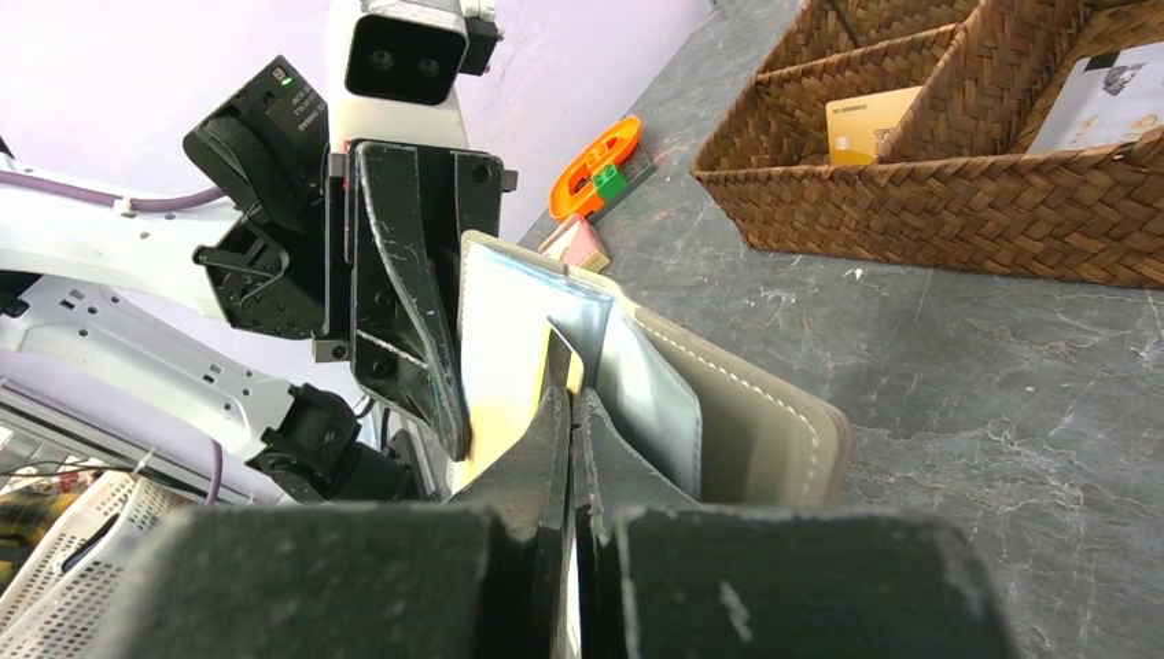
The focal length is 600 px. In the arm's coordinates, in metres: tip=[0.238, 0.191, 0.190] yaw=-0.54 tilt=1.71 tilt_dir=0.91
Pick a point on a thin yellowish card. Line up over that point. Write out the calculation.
Thin yellowish card: at (573, 370)
Spot straight below the gripper: (873, 635)
Gap right in the picture ≈ 0.006 m (measured parallel to the ground, though from here the point appears left of the landing spot)
Gap up in the picture ≈ 0.001 m
Picture right, in the arm's axes = (cos(yaw), sin(yaw)) = (cos(-0.54), sin(-0.54)) = (0.858, -0.514)
Picture up, in the arm's axes = (-sin(yaw), cos(yaw)) = (0.514, 0.858)
Move = gap right × picture right + gap up × picture up = 0.006 × (0.858, -0.514) + 0.001 × (0.514, 0.858) = (0.006, -0.002) m
Target = tip + move = (0.238, 0.191) + (0.006, -0.002) = (0.244, 0.189) m
Length of the move = √(0.006² + (-0.002)²) = 0.006 m
Already lined up (within 0.02 m)? 0.006 < 0.02, so yes
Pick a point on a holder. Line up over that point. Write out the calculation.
Holder: at (762, 424)
Spot straight below the gripper: (873, 635)
Gap right in the picture ≈ 0.044 m (measured parallel to the ground, though from here the point appears left of the landing spot)
Gap up in the picture ≈ -0.033 m (measured parallel to the ground, though from here the point appears above the landing spot)
Picture right, in the arm's axes = (cos(yaw), sin(yaw)) = (cos(-0.54), sin(-0.54)) = (0.858, -0.514)
Picture up, in the arm's axes = (-sin(yaw), cos(yaw)) = (0.514, 0.858)
Move = gap right × picture right + gap up × picture up = 0.044 × (0.858, -0.514) + (-0.033) × (0.514, 0.858) = (0.021, -0.051) m
Target = tip + move = (0.238, 0.191) + (0.021, -0.051) = (0.259, 0.140) m
Length of the move = √(0.021² + (-0.051)²) = 0.055 m
Already lined up (within 0.02 m)? 0.055 ≥ 0.02, so no
